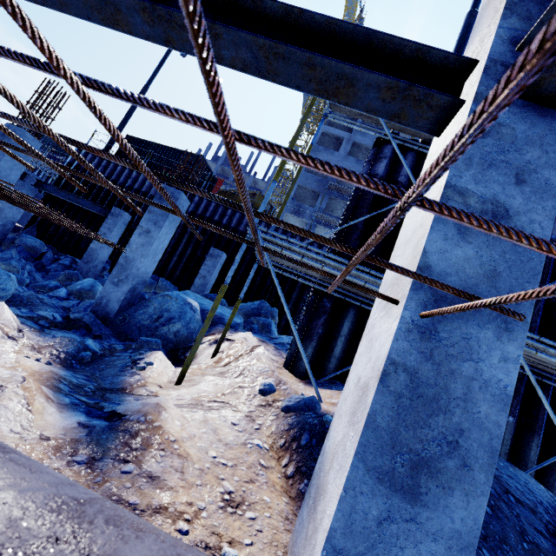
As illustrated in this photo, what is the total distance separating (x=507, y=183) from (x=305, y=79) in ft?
5.26

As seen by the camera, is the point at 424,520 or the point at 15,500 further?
the point at 424,520

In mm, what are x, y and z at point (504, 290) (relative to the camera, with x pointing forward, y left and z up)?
(1445, -1177, -65)

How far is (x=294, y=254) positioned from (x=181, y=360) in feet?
11.2

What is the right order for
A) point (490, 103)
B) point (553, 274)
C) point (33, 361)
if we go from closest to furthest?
point (490, 103) < point (33, 361) < point (553, 274)

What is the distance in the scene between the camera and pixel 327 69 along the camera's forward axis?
2.02 meters

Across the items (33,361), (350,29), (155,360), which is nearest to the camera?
(350,29)

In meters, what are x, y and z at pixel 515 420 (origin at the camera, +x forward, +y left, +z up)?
(5.35, -4.57, -2.75)

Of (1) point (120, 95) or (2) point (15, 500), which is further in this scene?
(1) point (120, 95)

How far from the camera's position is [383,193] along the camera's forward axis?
0.69 metres

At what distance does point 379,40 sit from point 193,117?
6.86 feet

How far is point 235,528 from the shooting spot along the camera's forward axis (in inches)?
68.0

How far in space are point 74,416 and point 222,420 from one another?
1.32 meters

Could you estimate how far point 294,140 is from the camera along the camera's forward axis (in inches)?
192

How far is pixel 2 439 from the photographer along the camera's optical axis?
1688 millimetres

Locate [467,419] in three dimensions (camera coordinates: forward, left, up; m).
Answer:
(1.32, -0.90, -0.67)

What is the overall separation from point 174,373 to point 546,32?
4959 millimetres

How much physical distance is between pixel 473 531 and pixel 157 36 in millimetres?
3851

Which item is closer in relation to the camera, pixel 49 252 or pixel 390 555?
pixel 390 555

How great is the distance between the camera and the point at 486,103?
1.21ft

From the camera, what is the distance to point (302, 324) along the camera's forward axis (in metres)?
6.08

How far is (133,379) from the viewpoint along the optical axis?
12.8ft

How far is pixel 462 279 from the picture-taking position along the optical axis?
1464 mm
